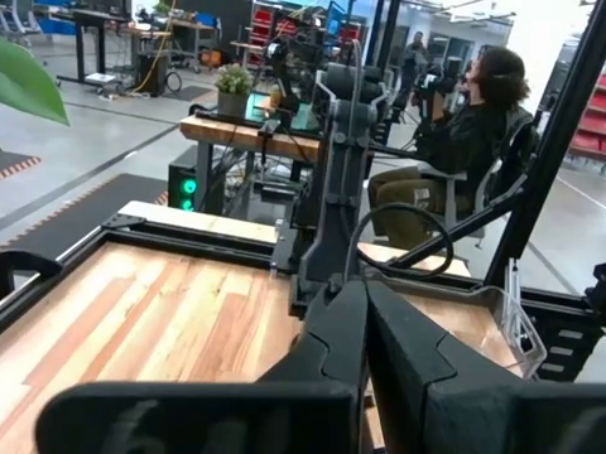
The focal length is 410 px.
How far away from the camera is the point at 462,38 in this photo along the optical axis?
4249 millimetres

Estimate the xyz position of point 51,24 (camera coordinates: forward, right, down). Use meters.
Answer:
(5.787, -3.420, -2.761)

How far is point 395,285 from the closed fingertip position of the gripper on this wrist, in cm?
68.9

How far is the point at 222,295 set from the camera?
0.683 meters

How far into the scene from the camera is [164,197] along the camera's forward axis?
3146 mm

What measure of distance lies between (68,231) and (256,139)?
143.2 centimetres

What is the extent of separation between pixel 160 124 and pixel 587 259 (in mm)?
4564

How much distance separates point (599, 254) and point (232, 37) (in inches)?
187.87

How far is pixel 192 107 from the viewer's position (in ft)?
6.376

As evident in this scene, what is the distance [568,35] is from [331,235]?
4.620m

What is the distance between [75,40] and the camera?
5.863m

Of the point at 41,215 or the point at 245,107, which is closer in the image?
the point at 245,107

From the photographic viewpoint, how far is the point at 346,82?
0.476 meters

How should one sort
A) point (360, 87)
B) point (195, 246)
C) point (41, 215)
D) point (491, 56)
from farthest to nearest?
point (41, 215) > point (491, 56) > point (195, 246) > point (360, 87)

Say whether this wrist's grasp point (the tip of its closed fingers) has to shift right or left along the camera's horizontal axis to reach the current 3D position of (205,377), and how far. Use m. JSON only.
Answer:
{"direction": "left", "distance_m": 0.140}

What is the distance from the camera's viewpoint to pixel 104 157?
3708 mm

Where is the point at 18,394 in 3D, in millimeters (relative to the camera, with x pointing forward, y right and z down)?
(462, -310, 183)

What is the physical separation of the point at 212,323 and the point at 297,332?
127 mm

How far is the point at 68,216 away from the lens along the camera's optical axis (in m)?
2.672

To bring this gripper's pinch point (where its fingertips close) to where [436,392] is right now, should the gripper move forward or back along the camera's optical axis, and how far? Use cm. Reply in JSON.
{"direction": "back", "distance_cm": 5.3}

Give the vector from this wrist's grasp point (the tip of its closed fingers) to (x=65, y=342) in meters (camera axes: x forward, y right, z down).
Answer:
(0.432, -0.322, 0.128)

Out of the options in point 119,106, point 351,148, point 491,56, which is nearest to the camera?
point 351,148

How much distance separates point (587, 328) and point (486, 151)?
1322 millimetres

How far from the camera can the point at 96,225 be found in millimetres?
2628

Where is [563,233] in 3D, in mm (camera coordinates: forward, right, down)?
(3551, 2377, 62)

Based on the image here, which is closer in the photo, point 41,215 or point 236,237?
point 236,237

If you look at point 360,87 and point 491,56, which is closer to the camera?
point 360,87
